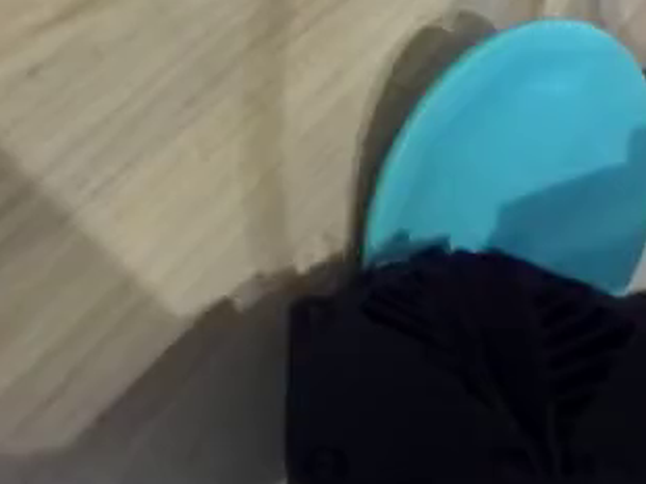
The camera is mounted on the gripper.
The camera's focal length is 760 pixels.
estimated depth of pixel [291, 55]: 16.4 centimeters
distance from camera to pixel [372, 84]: 18.9 centimeters
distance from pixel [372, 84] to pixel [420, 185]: 2.9 centimeters
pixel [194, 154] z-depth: 14.5 centimeters
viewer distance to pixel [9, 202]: 11.5 centimeters
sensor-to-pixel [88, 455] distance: 13.6 centimeters
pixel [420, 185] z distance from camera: 19.5 centimeters
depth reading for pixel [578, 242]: 22.0 centimeters
